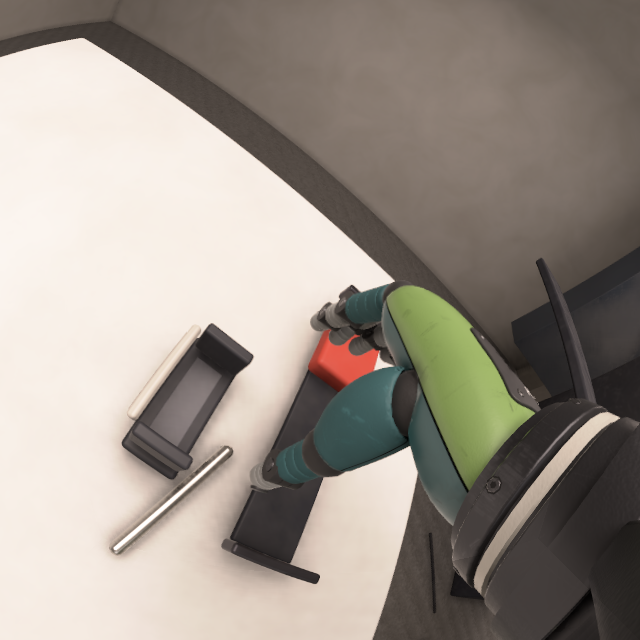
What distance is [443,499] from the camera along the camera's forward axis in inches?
2.76

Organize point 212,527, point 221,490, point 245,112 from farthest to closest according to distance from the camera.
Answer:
point 245,112, point 221,490, point 212,527

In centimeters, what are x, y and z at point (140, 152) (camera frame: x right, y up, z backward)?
(-24.0, 22.4, -34.5)

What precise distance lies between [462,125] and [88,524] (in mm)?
2310

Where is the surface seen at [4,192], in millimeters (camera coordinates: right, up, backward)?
(-337, 136, -207)

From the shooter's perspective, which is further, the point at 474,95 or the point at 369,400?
the point at 474,95

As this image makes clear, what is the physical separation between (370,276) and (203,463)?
0.39 meters

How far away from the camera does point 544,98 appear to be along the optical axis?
4.311 feet

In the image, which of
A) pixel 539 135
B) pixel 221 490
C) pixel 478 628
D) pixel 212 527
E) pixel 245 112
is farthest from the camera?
pixel 245 112

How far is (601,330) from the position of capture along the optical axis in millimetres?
1412

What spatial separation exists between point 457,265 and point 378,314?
247.1 cm

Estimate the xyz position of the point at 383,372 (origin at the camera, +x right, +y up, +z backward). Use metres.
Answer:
(0.021, -0.017, -0.102)

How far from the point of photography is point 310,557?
10.00 inches

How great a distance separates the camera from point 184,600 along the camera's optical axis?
17.3 centimetres

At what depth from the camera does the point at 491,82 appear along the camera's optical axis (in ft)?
4.58

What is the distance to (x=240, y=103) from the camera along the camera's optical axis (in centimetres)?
197.6

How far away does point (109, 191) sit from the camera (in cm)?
29.6

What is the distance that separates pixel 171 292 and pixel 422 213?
2208mm

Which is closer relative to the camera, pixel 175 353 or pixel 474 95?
pixel 175 353

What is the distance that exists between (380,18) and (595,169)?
169.9 centimetres

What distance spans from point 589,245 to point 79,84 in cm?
282.7

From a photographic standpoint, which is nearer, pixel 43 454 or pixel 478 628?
pixel 43 454

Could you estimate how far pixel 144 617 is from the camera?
146mm
